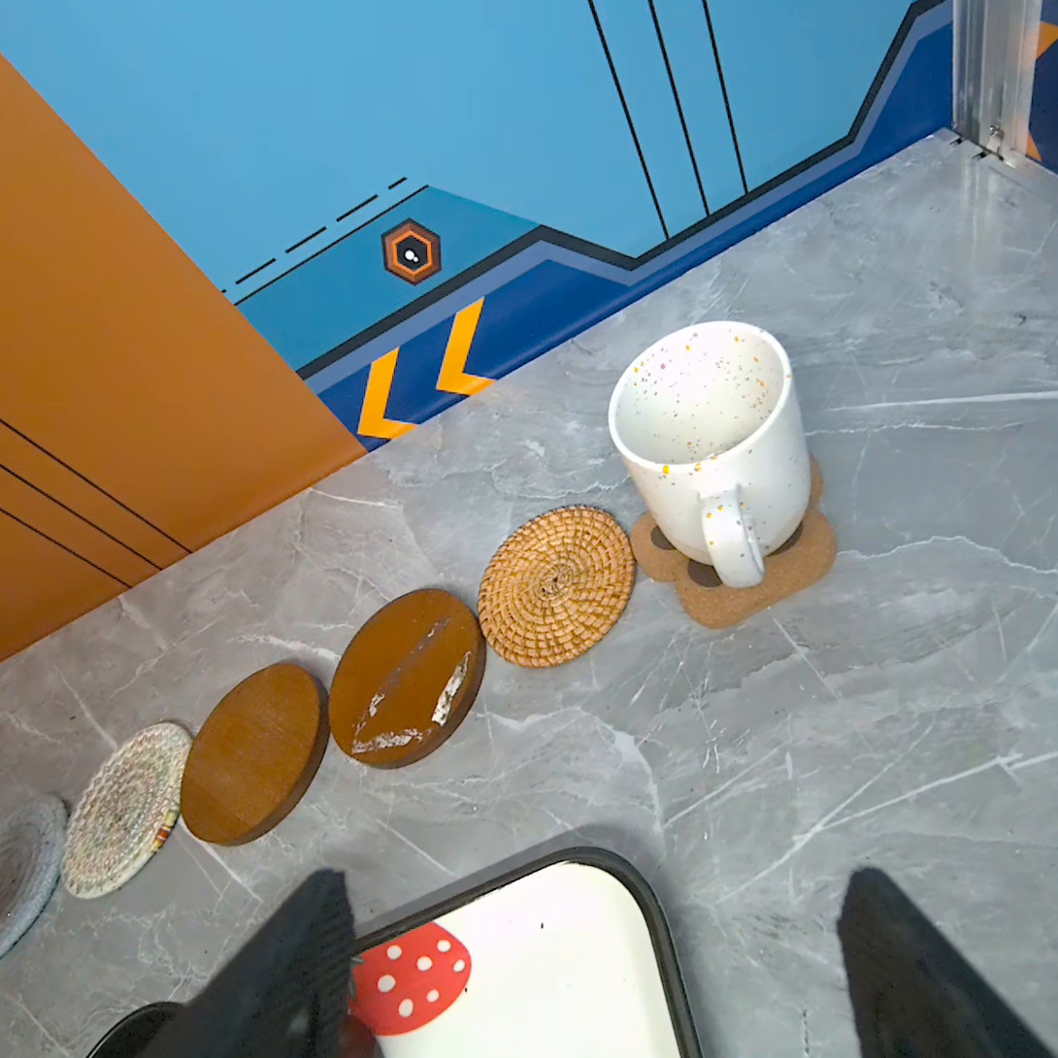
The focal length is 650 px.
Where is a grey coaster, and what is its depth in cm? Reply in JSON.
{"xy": [21, 849], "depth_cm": 46.2}
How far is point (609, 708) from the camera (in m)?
0.355
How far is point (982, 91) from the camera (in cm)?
51.1
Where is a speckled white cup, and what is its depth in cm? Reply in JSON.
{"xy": [701, 409], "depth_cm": 37.2}
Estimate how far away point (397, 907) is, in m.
0.341
